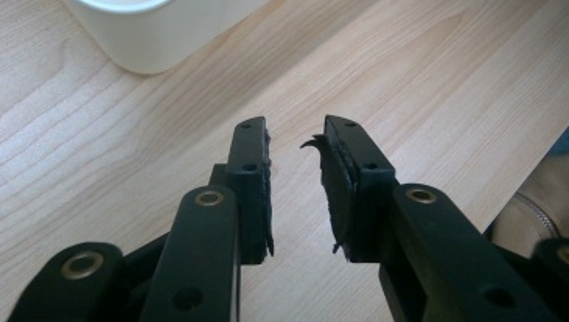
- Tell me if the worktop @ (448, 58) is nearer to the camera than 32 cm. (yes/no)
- yes
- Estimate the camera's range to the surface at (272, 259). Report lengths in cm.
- 19.5 cm
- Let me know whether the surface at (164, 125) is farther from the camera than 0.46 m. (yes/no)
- no
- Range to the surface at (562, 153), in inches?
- 12.3 in
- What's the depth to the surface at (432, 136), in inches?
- 9.3 in
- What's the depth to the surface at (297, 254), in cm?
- 19.9 cm
